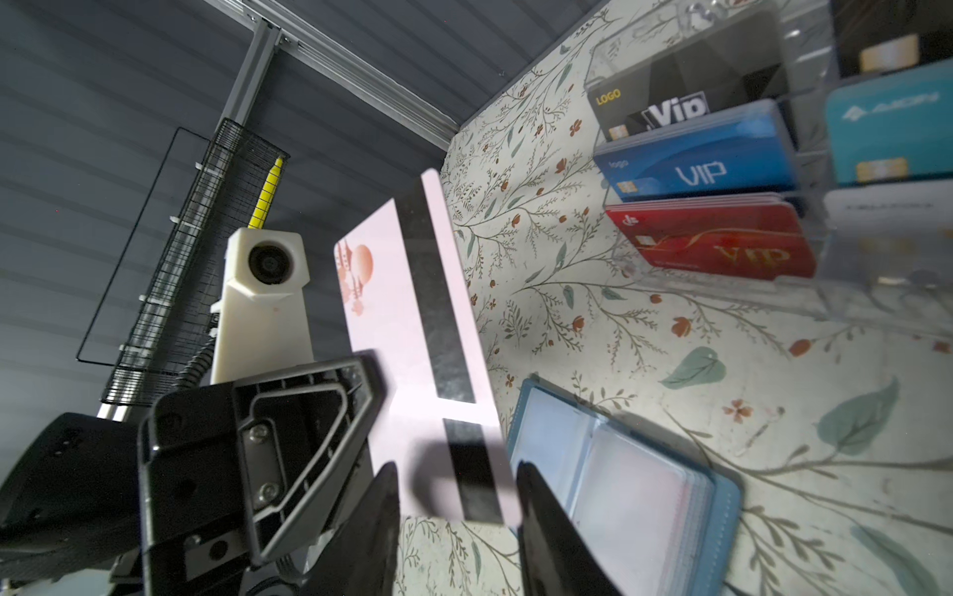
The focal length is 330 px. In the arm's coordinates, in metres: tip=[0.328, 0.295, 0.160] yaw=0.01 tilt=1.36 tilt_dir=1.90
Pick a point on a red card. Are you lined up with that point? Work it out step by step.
Red card: pixel (742, 241)
Where the gripper would land, going straight down: (456, 481)
Gap right in the image: about 0.078 m
Gap up in the image: about 0.093 m
Image right, in the arm's axes = (cos(yaw), sin(yaw)) = (cos(0.01), sin(0.01)) = (1.000, 0.010)
Image up, in the arm's axes = (-sin(yaw), cos(yaw)) = (-0.010, 1.000)
Move = gap right * image right + gap up * image up = 0.078 * (1.000, 0.010) + 0.093 * (-0.010, 1.000) = (0.077, 0.094) m
New position = tip + move = (0.328, 0.295) + (0.077, 0.094) = (0.405, 0.389) m
Distance to move = sqrt(0.077^2 + 0.094^2) = 0.122 m
Lined up (within 0.02 m)? 0.122 >= 0.02, so no
